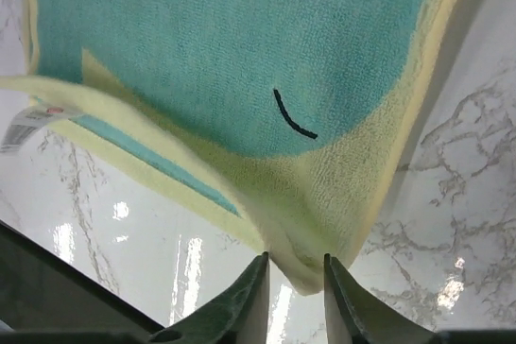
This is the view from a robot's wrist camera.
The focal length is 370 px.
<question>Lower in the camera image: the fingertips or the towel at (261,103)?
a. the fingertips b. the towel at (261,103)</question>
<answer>a</answer>
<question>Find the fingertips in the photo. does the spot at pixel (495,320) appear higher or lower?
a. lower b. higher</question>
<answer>a</answer>
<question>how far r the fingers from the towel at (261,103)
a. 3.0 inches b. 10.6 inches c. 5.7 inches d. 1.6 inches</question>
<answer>a</answer>
